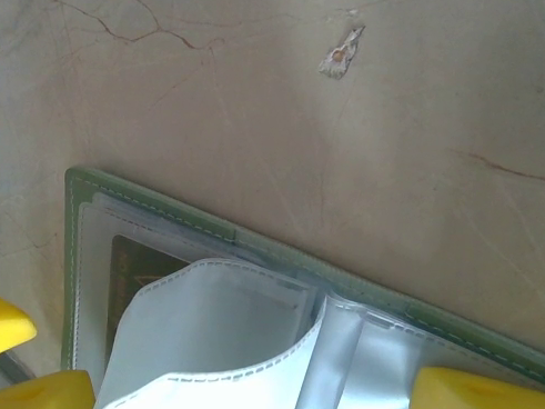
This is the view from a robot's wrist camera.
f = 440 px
The z-distance from the camera to the spot at (226, 115) is 11 cm.
The spot at (102, 150) is at a depth of 13 cm.
The photo places the spot at (342, 198) at a depth of 10 cm.
The distance from the spot at (226, 115) to the spot at (188, 211) is 3 cm.
The photo places the spot at (294, 206) at a depth of 10 cm.
The real-world distance between the spot at (294, 206) and the spot at (102, 150) is approximately 6 cm.
The spot at (255, 49) is at a depth of 10 cm.
